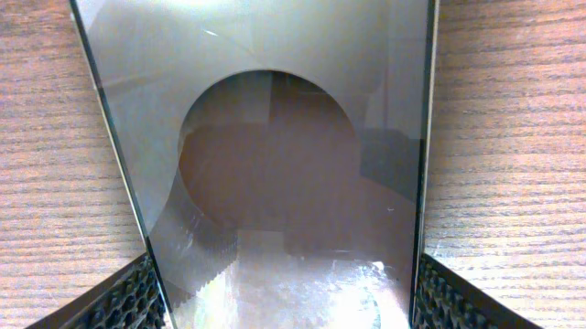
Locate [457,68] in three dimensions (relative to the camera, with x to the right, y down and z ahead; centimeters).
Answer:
(4.1, -2.4, 7.4)

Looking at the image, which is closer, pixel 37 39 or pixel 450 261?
pixel 37 39

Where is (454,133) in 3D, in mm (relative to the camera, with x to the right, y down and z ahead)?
(43, -8, 80)

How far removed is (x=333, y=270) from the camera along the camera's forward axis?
9.4 centimetres

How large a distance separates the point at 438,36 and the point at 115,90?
8.3cm

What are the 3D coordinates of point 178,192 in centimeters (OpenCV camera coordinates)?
(-3.4, 0.8, 8.7)

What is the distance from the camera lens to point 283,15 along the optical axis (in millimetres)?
71

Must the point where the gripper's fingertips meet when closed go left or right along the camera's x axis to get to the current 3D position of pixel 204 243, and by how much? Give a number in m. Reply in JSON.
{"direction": "left", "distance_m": 0.027}

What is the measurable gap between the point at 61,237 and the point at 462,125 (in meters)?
0.12

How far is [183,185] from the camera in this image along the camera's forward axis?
8.6 centimetres

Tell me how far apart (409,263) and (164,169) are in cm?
8.0

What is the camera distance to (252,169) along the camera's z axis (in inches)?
3.30

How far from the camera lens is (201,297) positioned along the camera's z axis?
0.317 ft

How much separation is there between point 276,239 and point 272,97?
0.140 feet

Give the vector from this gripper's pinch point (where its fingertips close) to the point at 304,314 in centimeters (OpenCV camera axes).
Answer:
(0.4, 1.7, 0.4)

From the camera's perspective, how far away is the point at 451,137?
0.08m

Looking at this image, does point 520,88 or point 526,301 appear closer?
point 520,88

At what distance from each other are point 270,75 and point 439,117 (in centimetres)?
4.6

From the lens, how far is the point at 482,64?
0.242 feet

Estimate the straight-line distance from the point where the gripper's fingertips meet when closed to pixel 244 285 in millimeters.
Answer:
16

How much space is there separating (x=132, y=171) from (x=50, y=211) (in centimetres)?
3.2

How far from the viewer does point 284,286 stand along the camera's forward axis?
9.6 centimetres

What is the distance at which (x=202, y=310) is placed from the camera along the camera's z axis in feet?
0.32
